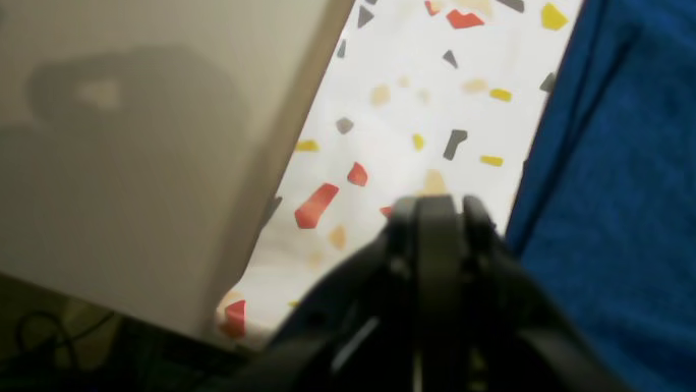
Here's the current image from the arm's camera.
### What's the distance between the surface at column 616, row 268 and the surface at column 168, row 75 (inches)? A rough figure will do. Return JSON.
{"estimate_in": 8}

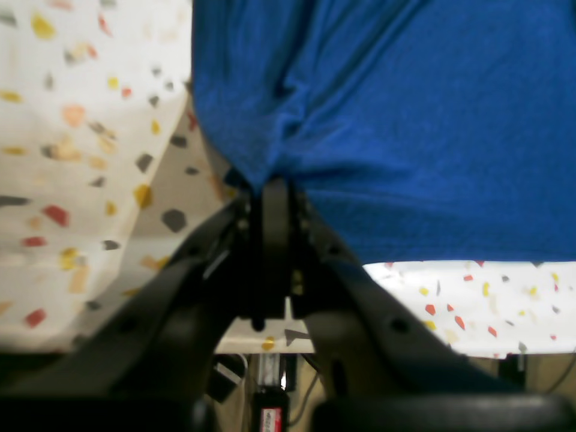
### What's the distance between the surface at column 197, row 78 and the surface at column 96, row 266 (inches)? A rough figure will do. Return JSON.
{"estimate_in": 5}

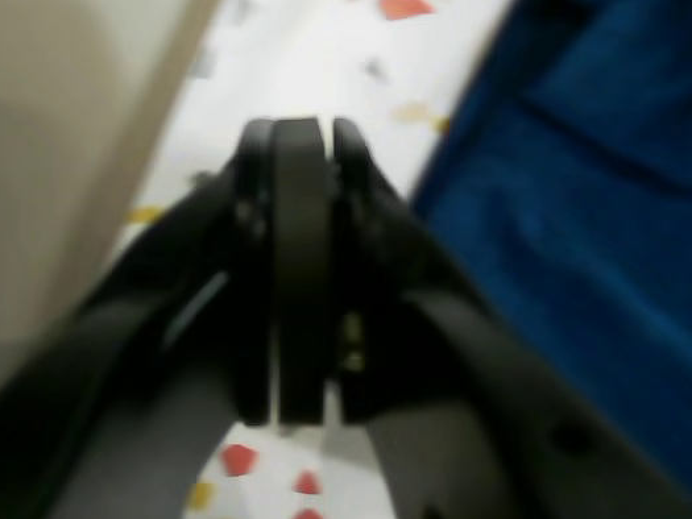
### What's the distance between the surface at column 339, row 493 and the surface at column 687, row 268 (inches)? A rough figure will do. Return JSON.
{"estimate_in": 4}

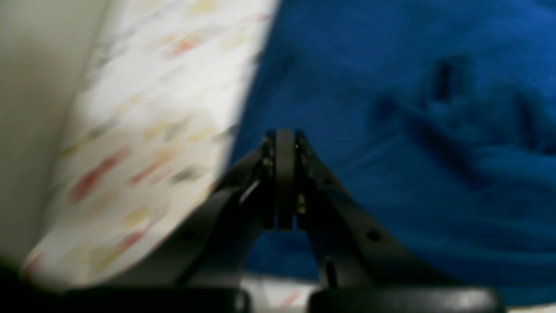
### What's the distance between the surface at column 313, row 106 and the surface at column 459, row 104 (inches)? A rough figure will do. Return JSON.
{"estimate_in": 5}

